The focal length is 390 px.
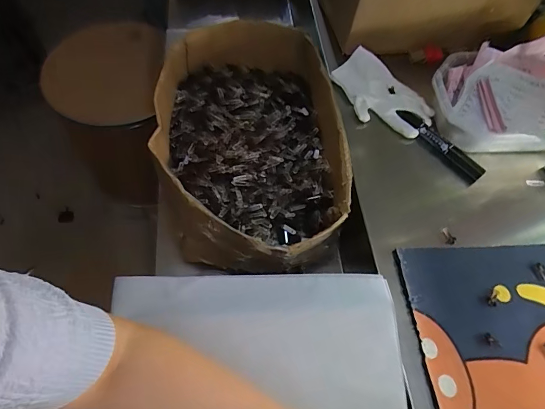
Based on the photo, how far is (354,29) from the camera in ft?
2.14

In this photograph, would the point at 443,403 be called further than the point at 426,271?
No

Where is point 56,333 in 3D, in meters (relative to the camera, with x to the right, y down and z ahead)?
(-0.144, 0.086, 0.251)

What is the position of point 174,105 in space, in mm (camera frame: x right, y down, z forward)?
(-175, -175, 675)

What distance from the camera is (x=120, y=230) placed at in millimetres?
1620

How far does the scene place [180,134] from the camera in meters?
0.67

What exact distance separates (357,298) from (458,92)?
14.36 inches

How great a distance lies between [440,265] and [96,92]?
37.91 inches

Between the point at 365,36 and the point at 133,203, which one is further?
the point at 133,203

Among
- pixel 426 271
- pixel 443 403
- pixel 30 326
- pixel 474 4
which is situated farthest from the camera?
pixel 474 4

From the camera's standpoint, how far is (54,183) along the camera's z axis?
1.59m

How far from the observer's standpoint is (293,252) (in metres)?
0.49

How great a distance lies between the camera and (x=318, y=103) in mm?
701

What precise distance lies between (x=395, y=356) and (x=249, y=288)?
0.17 meters

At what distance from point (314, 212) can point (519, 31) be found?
1.588ft

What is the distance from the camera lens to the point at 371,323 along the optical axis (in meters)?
0.43

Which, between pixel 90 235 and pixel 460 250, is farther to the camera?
pixel 90 235

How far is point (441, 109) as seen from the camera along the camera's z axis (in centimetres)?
56.5

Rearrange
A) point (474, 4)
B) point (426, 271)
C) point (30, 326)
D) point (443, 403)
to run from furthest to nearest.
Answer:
point (474, 4)
point (426, 271)
point (443, 403)
point (30, 326)

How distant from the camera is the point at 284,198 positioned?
618 mm

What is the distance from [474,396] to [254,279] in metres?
0.26

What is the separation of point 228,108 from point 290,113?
0.11 m

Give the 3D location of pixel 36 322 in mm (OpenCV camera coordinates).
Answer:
(-151, 75, 241)
